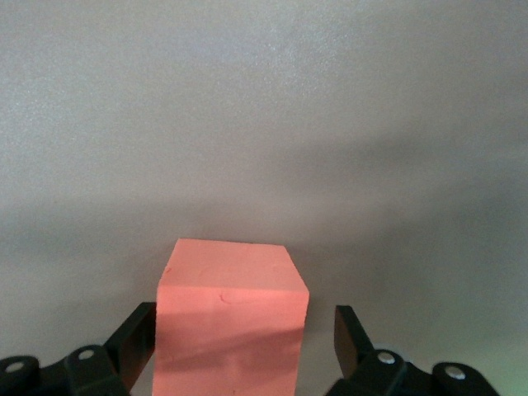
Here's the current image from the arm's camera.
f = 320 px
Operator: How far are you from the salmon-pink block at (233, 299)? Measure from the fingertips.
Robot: Close to 42 mm.
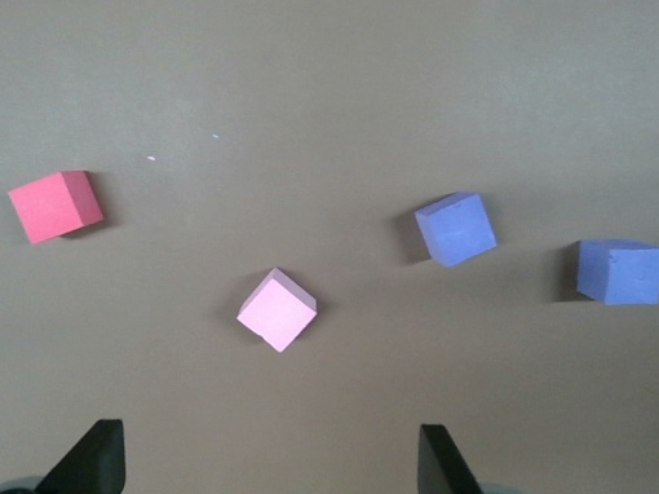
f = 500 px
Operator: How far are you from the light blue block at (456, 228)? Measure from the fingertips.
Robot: Close to 412 mm.
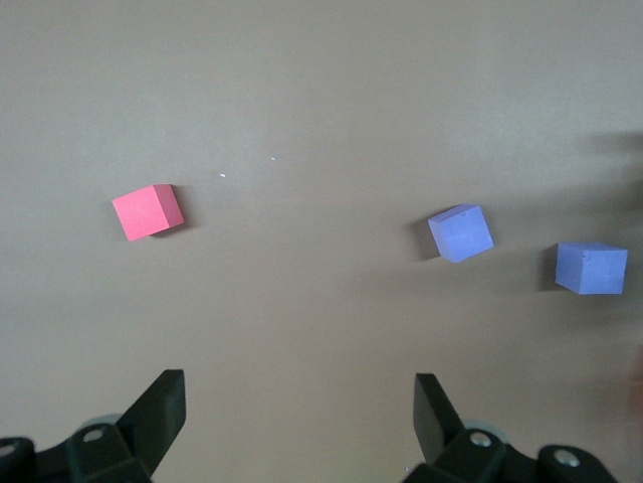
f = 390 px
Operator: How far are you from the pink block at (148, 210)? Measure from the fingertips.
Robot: Close to 427 mm.
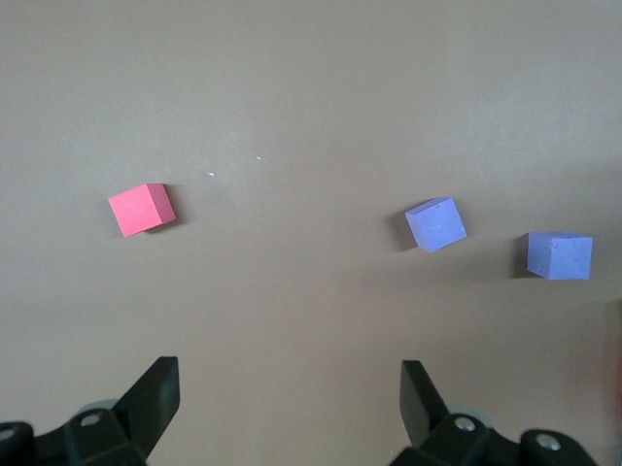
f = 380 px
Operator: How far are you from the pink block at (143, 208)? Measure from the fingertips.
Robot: Close to 445 mm.
